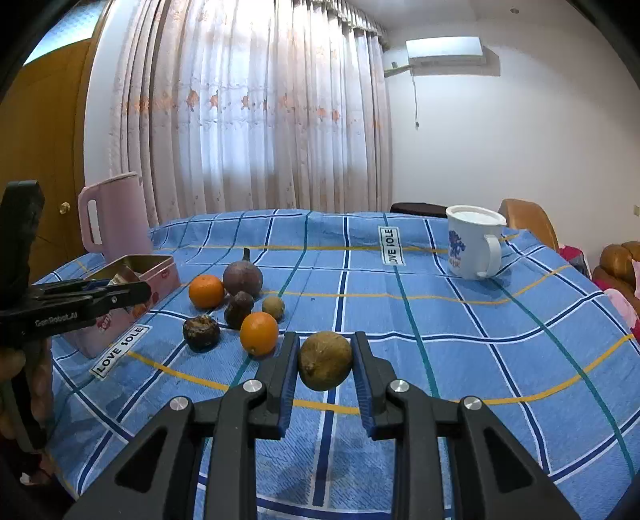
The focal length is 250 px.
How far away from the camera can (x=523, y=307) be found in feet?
0.746

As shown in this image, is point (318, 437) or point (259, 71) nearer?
point (318, 437)

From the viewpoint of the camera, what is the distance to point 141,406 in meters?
0.134

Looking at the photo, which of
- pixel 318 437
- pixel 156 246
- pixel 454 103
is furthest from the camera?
pixel 454 103

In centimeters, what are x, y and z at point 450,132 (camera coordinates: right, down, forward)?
(125.4, -140.5, 187.9)

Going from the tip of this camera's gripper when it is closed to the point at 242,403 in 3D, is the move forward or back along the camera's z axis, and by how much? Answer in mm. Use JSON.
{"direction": "back", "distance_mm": 64}

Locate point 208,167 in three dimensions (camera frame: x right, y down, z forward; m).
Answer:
(-0.609, -0.573, 1.117)

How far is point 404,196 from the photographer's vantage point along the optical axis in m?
2.432

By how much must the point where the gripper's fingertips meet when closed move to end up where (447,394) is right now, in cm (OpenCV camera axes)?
(9.0, 5.0, 1.8)

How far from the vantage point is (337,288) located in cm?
31.4

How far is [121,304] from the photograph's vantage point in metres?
0.141

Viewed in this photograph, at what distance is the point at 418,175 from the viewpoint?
2.263 m

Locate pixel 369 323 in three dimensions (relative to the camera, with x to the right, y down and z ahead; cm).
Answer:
(4.7, 4.8, 24.1)

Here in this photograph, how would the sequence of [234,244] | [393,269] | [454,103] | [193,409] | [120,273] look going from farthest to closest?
[454,103] > [234,244] > [393,269] > [120,273] > [193,409]

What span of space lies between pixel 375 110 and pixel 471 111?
3.192 ft

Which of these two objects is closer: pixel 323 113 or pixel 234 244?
pixel 234 244

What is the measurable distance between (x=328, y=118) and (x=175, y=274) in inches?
69.68

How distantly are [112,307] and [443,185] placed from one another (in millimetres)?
2607

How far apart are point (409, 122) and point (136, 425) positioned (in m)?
2.798

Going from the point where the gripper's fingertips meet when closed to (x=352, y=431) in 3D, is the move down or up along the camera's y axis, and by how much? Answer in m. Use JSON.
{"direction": "down", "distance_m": 0.063}

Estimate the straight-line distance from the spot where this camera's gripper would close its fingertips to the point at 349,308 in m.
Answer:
0.142

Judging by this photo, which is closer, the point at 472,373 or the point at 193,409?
the point at 193,409

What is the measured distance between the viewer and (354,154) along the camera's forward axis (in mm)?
1964

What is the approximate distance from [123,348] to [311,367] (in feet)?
0.771

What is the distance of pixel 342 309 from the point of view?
268 millimetres

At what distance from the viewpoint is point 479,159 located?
1.801 meters

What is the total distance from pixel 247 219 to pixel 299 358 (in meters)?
0.459
